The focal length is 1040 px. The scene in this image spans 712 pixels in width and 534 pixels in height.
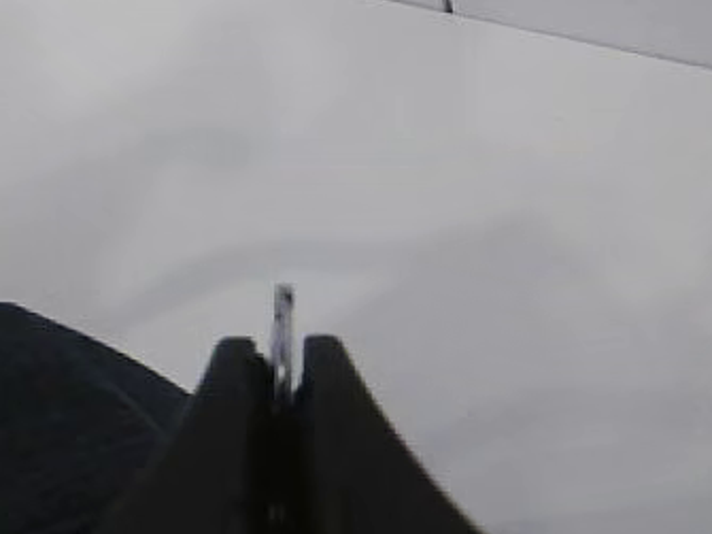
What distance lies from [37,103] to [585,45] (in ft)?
0.842

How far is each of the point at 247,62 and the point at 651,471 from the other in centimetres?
25.8

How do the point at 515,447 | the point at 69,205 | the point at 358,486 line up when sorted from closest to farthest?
1. the point at 358,486
2. the point at 515,447
3. the point at 69,205

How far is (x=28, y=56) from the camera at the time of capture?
1.702 ft

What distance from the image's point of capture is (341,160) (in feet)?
1.377

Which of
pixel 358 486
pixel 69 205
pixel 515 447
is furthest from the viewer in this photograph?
pixel 69 205

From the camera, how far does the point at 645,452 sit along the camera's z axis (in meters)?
0.317

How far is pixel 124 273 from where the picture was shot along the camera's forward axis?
1.351 ft

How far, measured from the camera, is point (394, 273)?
14.93 inches

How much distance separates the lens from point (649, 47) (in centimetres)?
40.8

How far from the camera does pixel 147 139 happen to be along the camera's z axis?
457 millimetres

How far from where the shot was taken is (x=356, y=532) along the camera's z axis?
82 millimetres

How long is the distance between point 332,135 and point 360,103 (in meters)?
0.020

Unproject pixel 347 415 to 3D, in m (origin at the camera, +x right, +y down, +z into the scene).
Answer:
(-0.001, 0.014, 0.100)

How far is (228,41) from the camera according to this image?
0.486 m

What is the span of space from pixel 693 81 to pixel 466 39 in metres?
0.096

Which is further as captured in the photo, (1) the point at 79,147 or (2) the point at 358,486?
(1) the point at 79,147

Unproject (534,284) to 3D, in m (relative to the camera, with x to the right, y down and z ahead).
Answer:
(0.060, 0.005, 0.362)

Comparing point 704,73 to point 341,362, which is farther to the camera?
point 704,73

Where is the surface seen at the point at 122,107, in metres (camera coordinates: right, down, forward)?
(-0.109, -0.074, 0.475)

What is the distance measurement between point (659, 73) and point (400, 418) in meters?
0.172

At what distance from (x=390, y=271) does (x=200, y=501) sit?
296 millimetres
